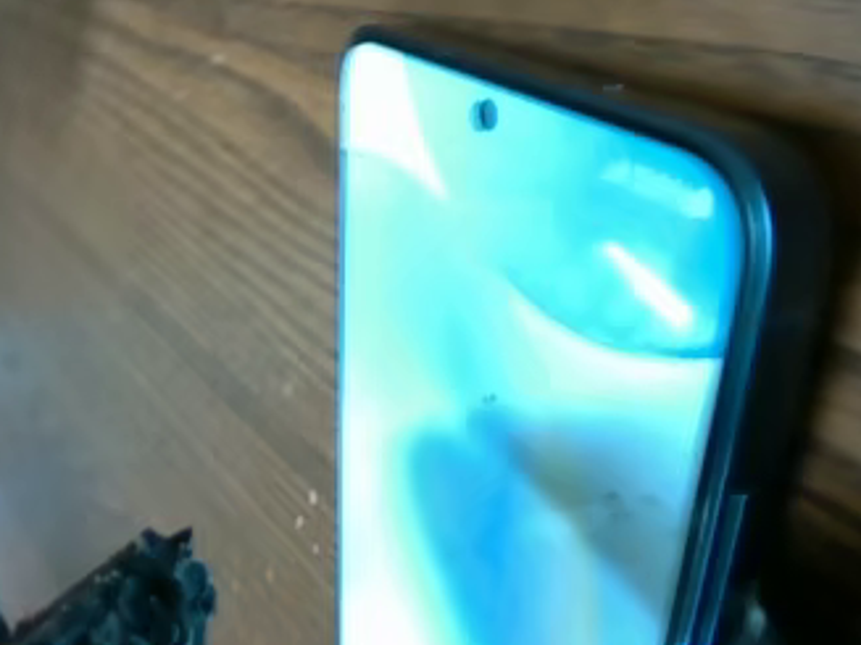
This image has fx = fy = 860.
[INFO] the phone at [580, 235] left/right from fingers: right by 0.012 metres
